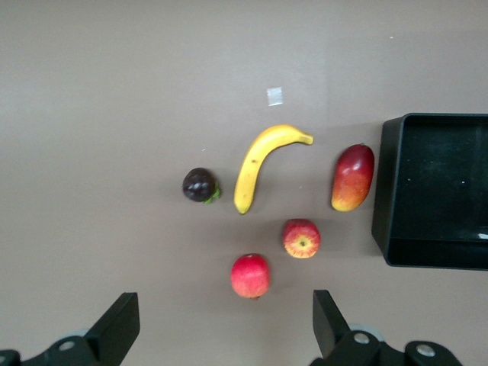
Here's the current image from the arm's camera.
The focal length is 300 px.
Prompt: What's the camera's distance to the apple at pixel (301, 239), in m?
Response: 0.507m

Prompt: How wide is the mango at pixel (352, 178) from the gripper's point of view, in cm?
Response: 6.2cm

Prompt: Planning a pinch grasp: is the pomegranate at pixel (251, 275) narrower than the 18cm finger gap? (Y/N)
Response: Y

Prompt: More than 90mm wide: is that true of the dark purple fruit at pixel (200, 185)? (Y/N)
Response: N

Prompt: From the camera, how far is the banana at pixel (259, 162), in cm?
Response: 51.6cm

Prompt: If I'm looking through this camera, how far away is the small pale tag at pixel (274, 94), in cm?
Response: 52.4cm

